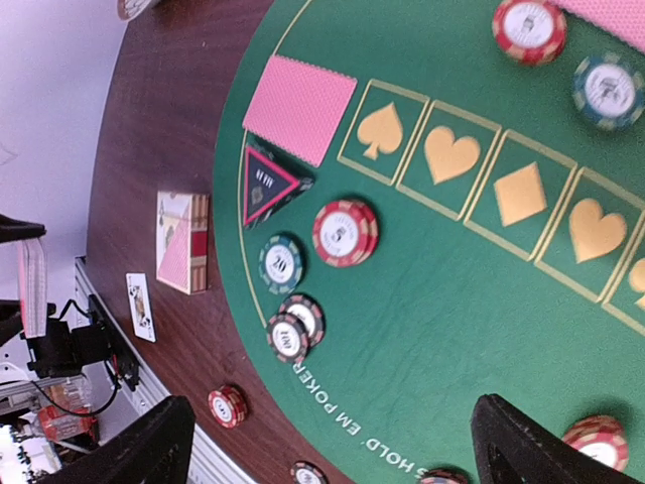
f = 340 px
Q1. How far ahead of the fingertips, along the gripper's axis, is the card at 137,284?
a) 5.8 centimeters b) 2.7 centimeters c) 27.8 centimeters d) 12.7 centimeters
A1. c

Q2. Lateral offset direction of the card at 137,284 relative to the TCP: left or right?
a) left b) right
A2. a

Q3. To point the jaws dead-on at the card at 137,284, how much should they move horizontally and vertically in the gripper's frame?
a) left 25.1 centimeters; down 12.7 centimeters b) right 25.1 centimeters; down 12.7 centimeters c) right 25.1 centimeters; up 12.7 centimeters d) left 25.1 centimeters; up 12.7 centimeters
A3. a

